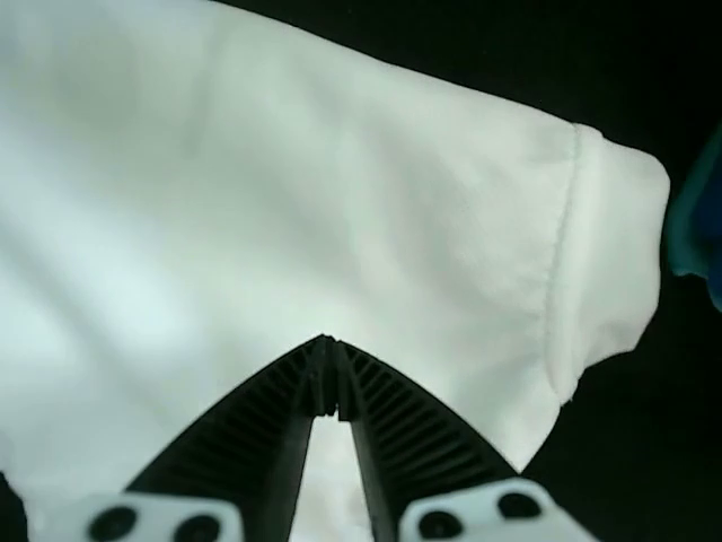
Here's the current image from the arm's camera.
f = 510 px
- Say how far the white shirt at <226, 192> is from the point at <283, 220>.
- 0.8 inches.
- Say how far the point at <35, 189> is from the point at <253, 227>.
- 2.5 inches.
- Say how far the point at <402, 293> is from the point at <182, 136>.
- 3.3 inches.
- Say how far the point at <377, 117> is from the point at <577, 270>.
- 3.2 inches.
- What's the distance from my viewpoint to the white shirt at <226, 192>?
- 6.3 inches.
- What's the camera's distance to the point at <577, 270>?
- 6.5 inches.
